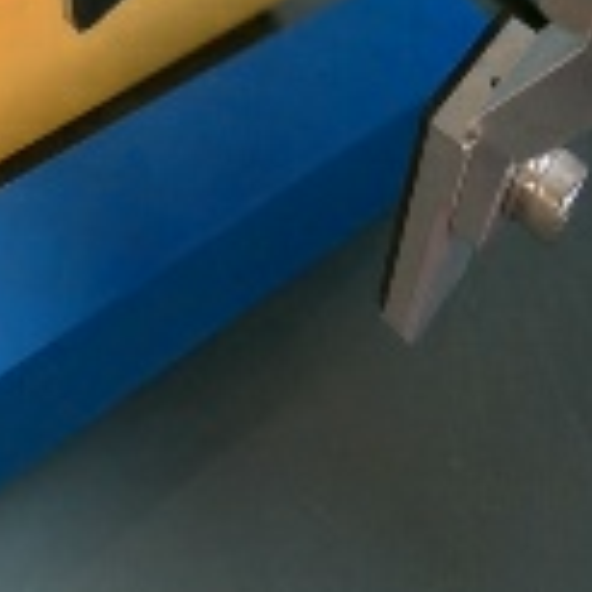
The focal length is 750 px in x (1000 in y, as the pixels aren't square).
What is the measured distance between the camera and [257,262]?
8.21 inches

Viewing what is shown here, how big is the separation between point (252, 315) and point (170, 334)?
30 millimetres

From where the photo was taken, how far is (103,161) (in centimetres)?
18.8

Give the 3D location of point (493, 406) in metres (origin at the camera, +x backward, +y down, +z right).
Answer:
(-0.222, 0.024, 0.055)

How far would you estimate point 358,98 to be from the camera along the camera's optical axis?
0.214 meters

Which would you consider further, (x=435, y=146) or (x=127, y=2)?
(x=127, y=2)

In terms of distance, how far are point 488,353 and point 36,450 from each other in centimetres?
13.1

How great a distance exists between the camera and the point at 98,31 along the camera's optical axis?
22.3 centimetres

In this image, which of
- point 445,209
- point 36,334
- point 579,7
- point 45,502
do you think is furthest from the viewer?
point 45,502

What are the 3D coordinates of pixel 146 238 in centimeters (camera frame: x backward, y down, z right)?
(-18.1, -1.1, -3.7)

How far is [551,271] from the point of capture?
248 mm

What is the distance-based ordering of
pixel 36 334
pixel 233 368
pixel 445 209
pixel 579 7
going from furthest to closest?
1. pixel 233 368
2. pixel 36 334
3. pixel 445 209
4. pixel 579 7

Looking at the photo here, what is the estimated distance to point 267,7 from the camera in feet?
0.918

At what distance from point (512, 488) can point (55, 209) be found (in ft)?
0.437

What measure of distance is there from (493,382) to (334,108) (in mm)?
75

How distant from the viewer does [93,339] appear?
0.175 metres

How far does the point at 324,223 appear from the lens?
22.2 cm

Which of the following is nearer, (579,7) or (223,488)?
(579,7)

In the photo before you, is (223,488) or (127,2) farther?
(127,2)

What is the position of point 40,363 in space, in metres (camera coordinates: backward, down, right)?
(-0.166, 0.012, -0.058)

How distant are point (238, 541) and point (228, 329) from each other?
48 millimetres

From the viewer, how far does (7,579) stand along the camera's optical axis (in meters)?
0.175

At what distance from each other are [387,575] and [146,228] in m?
0.089
